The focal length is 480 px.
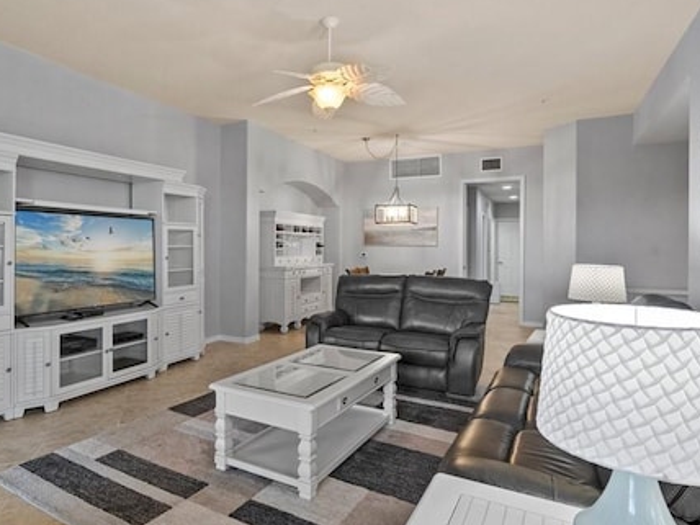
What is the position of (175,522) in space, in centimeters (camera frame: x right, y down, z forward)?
(-81, 119, 217)

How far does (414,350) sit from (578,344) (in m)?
3.32

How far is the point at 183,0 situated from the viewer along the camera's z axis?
2.92 meters

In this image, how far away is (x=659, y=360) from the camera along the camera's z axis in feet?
2.80

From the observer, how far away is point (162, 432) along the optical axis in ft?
10.3

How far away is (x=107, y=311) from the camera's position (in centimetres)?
412

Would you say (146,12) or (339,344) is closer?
(146,12)

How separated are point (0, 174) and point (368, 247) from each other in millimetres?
6411

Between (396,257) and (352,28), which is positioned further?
(396,257)

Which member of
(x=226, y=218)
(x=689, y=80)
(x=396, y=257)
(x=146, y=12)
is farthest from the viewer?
(x=396, y=257)

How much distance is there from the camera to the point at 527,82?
4810mm

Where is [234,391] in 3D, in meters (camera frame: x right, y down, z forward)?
(-0.64, 0.70, 2.59)

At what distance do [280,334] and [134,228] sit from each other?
9.25 feet

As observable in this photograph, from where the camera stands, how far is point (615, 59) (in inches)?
170

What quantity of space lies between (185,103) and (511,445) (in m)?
4.60

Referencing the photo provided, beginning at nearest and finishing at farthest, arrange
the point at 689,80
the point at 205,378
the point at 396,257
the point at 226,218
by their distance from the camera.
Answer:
the point at 689,80, the point at 205,378, the point at 226,218, the point at 396,257

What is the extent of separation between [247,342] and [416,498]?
383 centimetres

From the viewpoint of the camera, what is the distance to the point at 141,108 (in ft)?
15.9

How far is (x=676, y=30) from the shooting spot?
3766 mm

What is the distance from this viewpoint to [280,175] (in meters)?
6.77

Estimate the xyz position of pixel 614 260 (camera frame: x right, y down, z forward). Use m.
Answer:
(3.22, -0.04, 6.43)

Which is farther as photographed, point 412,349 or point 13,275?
point 412,349

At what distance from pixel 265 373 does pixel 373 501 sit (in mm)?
955
